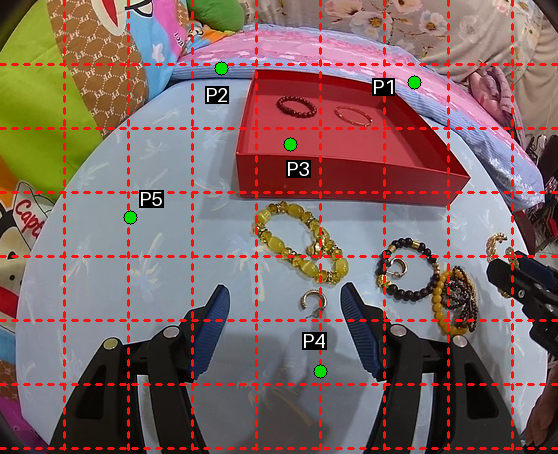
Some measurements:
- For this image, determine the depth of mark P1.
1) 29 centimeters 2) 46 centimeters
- 2
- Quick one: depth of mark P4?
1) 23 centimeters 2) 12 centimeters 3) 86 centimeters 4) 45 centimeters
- 2
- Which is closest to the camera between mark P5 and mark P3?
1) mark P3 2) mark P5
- 2
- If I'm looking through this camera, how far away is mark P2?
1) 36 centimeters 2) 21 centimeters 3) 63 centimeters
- 1
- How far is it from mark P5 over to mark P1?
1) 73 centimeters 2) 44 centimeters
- 1
